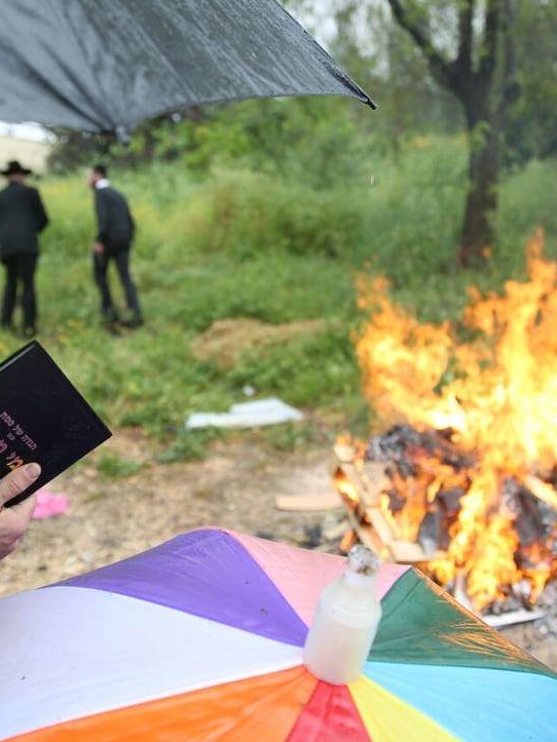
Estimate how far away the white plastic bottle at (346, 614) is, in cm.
128.1
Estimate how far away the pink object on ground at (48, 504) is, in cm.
533.6
